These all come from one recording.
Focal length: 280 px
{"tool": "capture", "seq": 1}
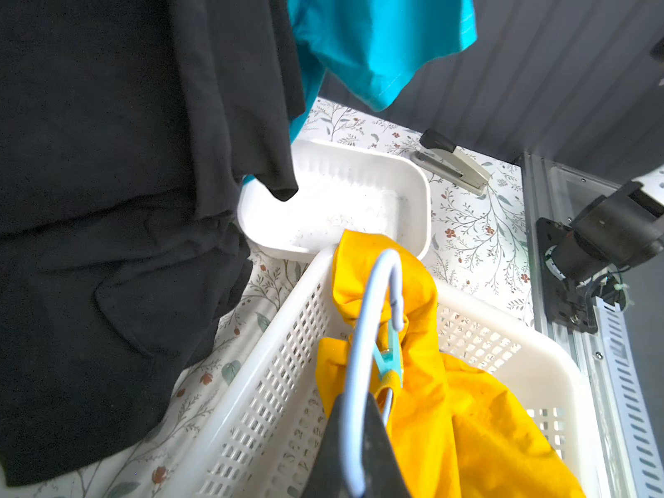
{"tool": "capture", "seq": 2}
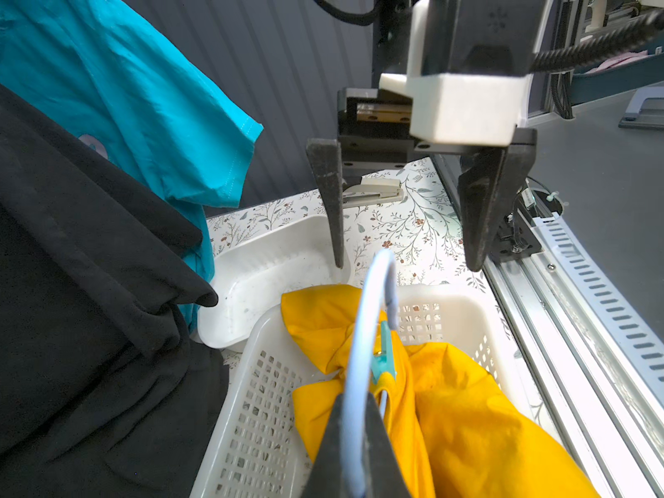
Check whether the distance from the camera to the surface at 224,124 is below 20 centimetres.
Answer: no
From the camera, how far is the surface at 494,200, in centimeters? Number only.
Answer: 16.6
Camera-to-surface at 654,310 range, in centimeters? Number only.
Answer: 28.9
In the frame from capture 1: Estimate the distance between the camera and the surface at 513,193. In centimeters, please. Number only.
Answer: 52.2
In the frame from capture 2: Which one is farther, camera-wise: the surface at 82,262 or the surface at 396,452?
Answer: surface at 82,262
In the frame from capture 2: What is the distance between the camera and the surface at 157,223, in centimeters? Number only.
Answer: 32.8
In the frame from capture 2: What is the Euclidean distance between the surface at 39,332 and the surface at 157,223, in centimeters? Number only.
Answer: 12.9
